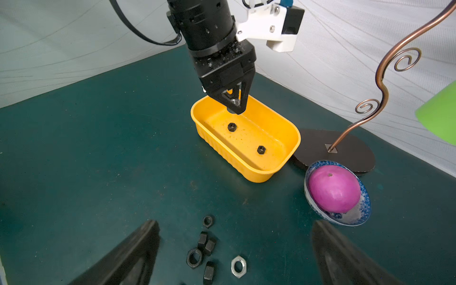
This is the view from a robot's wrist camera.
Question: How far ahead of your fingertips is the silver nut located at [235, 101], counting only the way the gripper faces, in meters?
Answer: Approx. 0.178 m

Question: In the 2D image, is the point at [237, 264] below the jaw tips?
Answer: Yes

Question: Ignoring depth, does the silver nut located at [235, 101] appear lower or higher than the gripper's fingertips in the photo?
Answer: Higher

